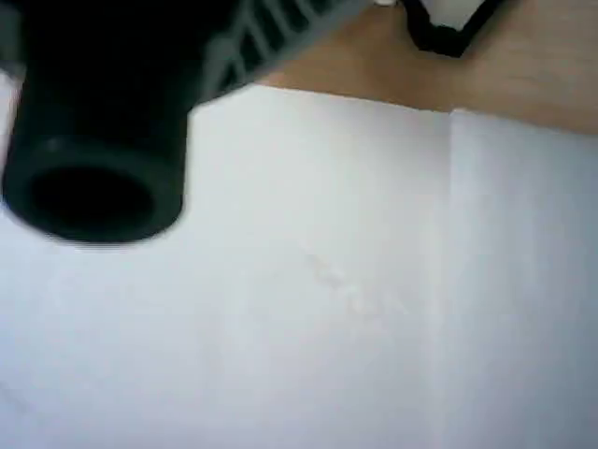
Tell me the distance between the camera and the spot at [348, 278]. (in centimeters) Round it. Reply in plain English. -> The spot at [348, 278] sits about 23 centimetres away.
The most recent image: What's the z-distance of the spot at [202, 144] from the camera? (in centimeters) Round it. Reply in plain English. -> Close to 20 centimetres.
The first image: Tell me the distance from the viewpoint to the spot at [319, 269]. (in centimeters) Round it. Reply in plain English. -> Its depth is about 22 centimetres.
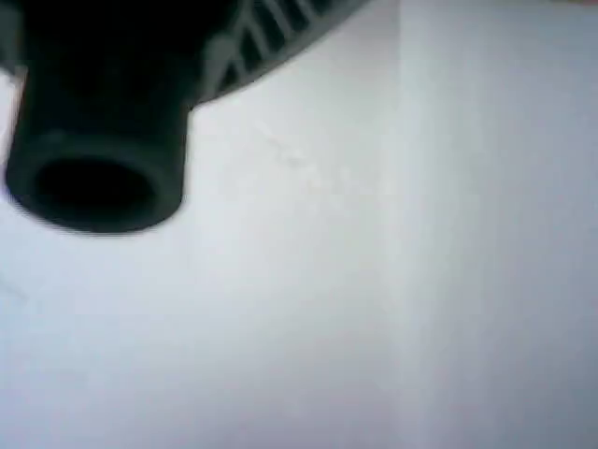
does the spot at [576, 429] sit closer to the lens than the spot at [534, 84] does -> No.
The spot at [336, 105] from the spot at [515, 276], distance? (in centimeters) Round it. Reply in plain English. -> It's about 13 centimetres.
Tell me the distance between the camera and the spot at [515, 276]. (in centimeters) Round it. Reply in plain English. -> About 23 centimetres from the camera.
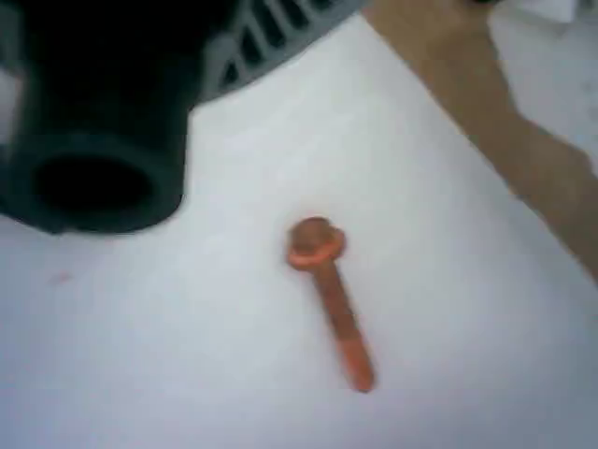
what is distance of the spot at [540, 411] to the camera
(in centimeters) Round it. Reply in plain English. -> 23 centimetres or so.
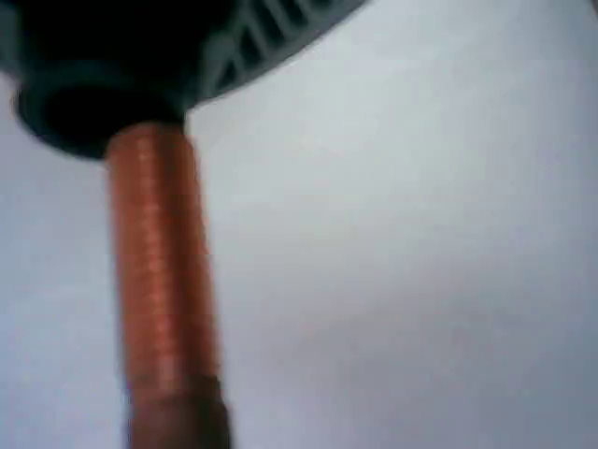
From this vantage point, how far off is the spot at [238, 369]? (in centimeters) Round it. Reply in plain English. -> The camera is 22 centimetres from the spot at [238, 369].
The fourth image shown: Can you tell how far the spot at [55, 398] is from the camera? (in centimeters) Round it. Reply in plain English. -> About 20 centimetres.
